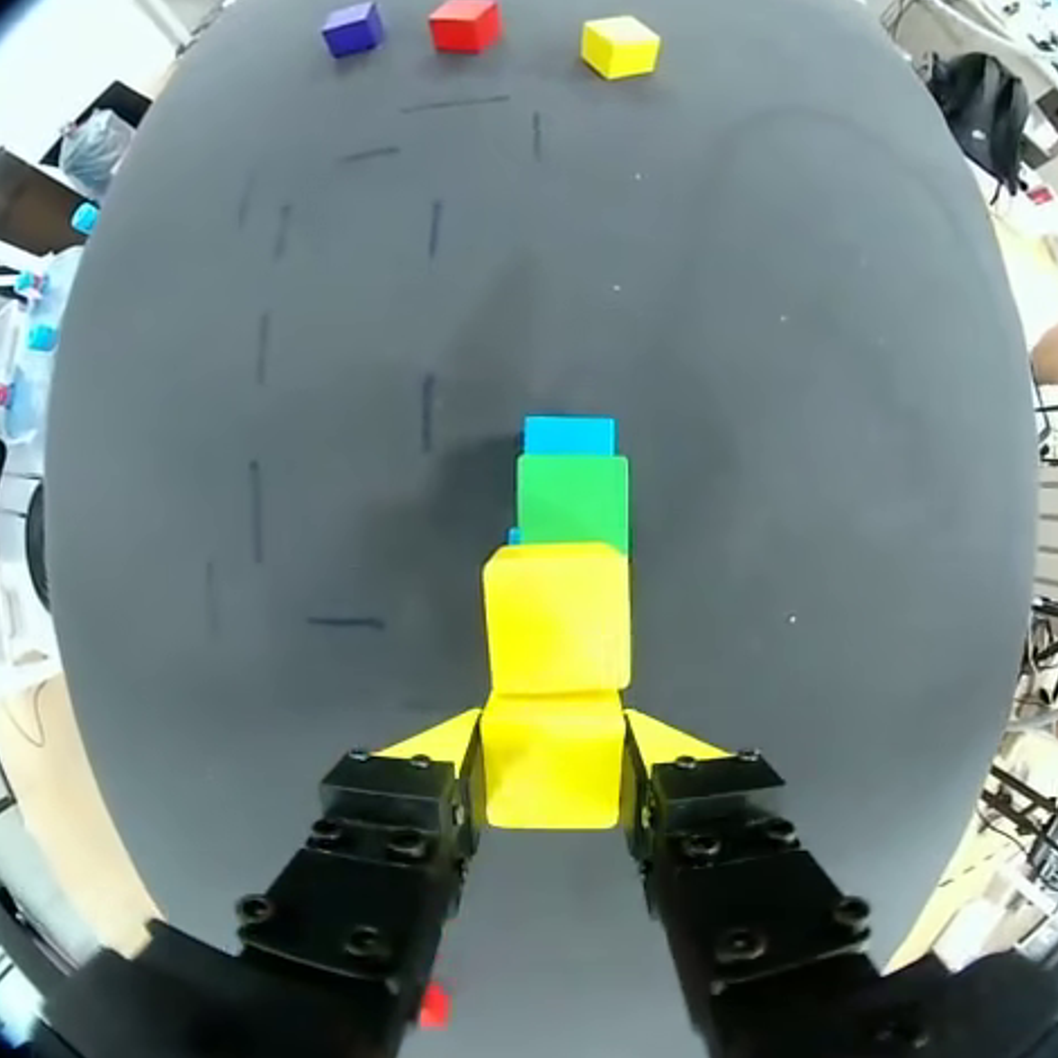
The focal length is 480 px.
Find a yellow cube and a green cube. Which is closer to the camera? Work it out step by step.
Yellow cube: at (557, 595), depth ≈ 9.9 cm
Green cube: at (570, 494), depth ≈ 12.7 cm
Comparison: 9.9 < 12.7
Closer to the camera: yellow cube
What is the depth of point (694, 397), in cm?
18.4
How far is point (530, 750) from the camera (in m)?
0.094
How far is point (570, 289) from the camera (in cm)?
18.1
